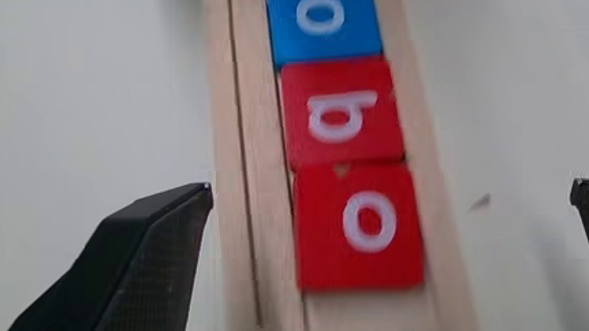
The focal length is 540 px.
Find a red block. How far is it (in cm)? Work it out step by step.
Position in the image: (357, 223)
Opposite edges: (295, 230), (418, 226)
Size in pixels = √((418 − 295)² + (230 − 226)²) = 123 px
Physical size ≈ 2.8 cm
Depth = focal length × physical size ÷ size in pixels = 540 × 2.8 ÷ 123 = 12.3 cm
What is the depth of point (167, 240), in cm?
8.0
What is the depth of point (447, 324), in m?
0.122
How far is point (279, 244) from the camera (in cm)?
12.4
